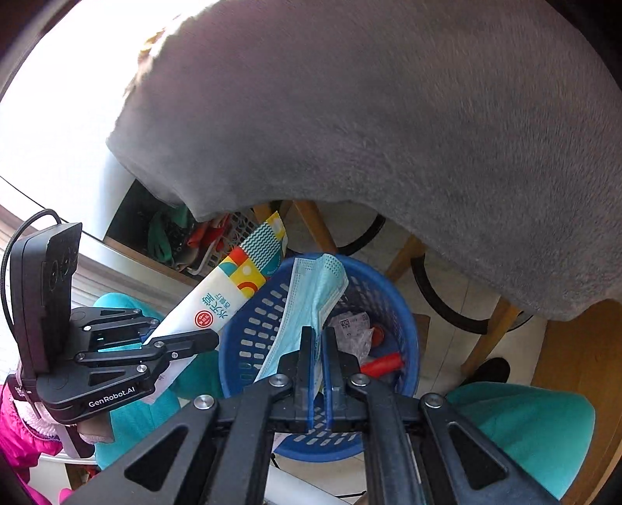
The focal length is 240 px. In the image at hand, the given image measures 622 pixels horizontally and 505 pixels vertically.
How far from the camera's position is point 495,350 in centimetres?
45.7

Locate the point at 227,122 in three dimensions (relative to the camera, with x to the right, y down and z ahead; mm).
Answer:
(-63, -107, 143)

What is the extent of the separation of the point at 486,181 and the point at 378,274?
17.3cm

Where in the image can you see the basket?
(248, 333)

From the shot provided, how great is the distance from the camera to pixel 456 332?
531 millimetres

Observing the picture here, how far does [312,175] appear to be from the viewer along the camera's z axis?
19.3 cm

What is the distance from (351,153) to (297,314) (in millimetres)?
107

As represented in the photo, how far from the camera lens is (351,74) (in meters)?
0.073

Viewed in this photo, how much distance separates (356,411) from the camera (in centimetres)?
6.8

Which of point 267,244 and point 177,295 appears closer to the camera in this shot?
point 267,244

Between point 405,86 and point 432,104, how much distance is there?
0.013 m

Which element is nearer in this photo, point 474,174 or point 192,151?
point 474,174

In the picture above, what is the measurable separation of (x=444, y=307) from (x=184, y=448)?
452 millimetres

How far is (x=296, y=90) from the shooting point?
96 mm

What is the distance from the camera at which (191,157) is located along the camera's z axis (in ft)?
0.673

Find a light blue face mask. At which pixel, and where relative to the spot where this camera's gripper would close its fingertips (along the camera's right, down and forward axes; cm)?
(311, 295), offset (-0.2, -2.1, 1.4)

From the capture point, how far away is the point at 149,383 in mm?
104

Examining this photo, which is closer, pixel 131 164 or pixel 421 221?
pixel 421 221

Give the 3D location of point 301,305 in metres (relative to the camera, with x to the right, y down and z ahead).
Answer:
(-0.007, 0.022, 0.147)
